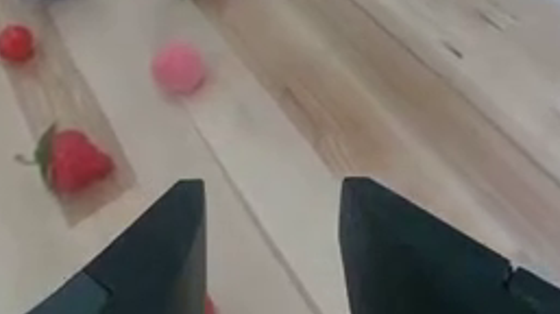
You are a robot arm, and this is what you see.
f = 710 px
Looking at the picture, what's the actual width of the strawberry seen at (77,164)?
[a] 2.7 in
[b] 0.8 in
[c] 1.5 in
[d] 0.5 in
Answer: c
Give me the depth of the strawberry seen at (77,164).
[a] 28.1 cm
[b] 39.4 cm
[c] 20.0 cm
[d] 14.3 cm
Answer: b
